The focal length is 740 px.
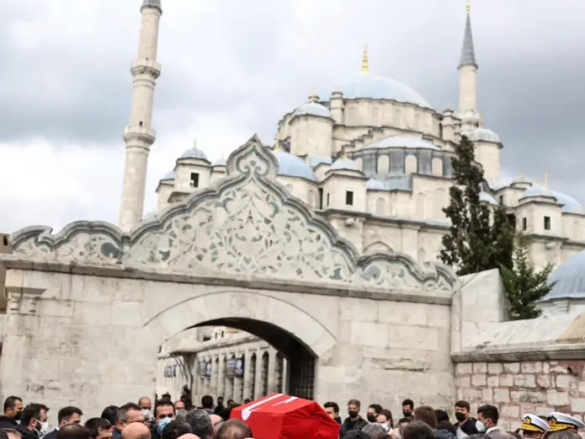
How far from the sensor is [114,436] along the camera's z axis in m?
6.54

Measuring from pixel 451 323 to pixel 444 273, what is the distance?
2.74 feet

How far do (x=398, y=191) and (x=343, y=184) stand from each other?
16.6 ft

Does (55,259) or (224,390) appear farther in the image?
(224,390)

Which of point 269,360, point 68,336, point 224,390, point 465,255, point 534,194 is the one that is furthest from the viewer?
point 534,194

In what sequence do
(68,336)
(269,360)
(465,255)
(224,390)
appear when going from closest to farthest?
(68,336) → (465,255) → (269,360) → (224,390)

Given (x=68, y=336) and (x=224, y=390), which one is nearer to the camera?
(x=68, y=336)

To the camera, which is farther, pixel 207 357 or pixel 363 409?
pixel 207 357

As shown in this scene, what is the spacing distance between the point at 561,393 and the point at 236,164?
5.66 m

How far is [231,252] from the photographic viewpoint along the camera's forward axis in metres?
11.1

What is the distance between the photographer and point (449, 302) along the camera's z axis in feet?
39.5

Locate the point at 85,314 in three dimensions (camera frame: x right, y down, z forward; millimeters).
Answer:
(-2922, 1345, 10421)

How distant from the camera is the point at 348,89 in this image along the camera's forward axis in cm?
5944

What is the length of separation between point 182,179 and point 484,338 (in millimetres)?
40527

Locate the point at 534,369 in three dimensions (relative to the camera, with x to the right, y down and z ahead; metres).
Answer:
(3.24, 2.01, 9.78)

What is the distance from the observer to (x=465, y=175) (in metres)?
18.0

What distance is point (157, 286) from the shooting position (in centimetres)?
1079

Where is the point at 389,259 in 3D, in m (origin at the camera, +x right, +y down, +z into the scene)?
(1.56, 0.64, 11.87)

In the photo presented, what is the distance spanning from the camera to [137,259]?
35.3ft

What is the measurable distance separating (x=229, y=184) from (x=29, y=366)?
384cm

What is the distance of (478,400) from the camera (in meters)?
11.1

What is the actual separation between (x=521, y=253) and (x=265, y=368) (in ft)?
35.9

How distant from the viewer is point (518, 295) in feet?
48.7
